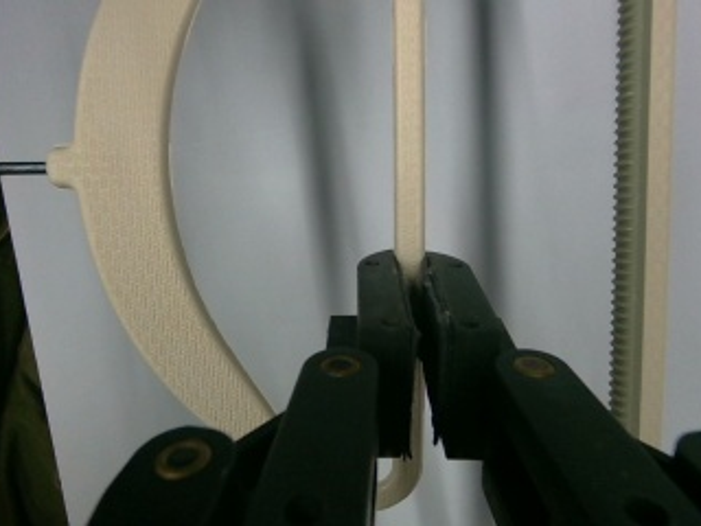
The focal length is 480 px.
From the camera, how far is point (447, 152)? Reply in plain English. Maybe 168 mm.
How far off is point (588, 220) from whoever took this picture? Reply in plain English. Its depth is about 162 mm.
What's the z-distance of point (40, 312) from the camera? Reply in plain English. That's 197 mm.
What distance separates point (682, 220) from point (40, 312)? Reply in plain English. Just about 245 mm.
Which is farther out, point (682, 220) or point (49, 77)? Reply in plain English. Point (49, 77) lies farther out.
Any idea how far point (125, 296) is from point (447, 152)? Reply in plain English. That's roughly 118 mm.
